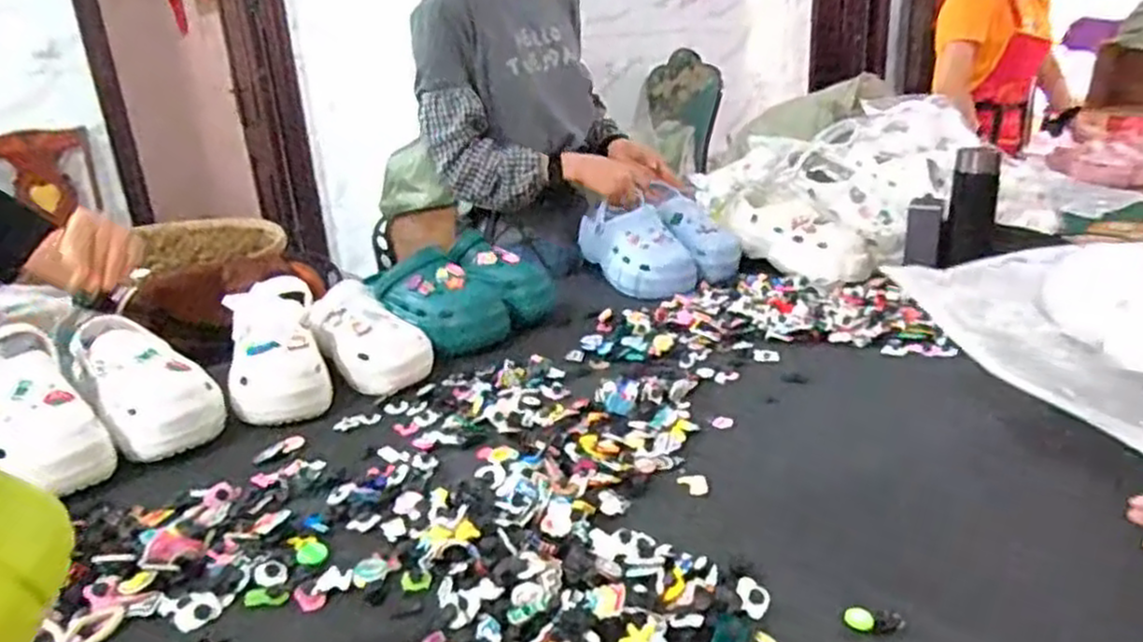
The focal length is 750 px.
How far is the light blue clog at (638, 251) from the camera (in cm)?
123.7
